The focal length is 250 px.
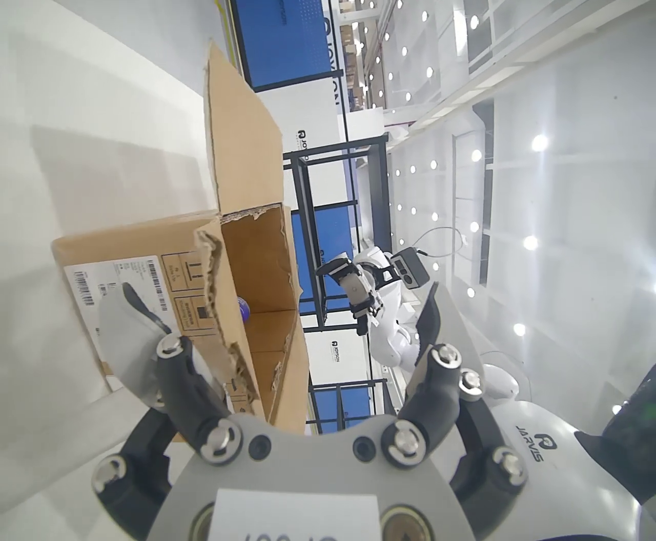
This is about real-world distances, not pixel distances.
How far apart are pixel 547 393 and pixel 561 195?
3.285 m

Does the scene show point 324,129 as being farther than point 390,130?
No

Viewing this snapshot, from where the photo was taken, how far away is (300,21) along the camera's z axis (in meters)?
2.472

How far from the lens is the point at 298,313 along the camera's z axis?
534 millimetres

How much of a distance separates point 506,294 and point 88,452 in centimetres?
563.6

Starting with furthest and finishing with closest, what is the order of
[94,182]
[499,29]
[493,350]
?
1. [493,350]
2. [499,29]
3. [94,182]

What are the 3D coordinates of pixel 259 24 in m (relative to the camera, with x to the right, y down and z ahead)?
(-0.582, -2.715, 2.492)

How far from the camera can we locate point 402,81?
5.104 m

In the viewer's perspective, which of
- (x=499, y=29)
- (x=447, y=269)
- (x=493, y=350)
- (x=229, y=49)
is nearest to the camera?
(x=229, y=49)

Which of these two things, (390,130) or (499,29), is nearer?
(499,29)

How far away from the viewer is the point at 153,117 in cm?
35.2

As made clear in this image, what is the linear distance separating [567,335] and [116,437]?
5444mm

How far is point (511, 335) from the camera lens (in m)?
4.409

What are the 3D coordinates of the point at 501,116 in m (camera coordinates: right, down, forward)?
(3.177, -2.669, 3.894)

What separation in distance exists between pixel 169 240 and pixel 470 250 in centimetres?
576.9

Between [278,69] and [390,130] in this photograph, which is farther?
[390,130]

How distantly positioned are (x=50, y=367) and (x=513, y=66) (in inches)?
213.75

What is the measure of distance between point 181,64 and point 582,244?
5128 mm

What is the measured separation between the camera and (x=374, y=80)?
5213 mm

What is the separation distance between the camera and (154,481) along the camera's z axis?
71 millimetres

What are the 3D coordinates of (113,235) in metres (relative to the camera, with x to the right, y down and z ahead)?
(-0.160, -0.032, 0.190)

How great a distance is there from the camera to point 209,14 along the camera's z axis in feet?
6.779

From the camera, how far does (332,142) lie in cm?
284.7
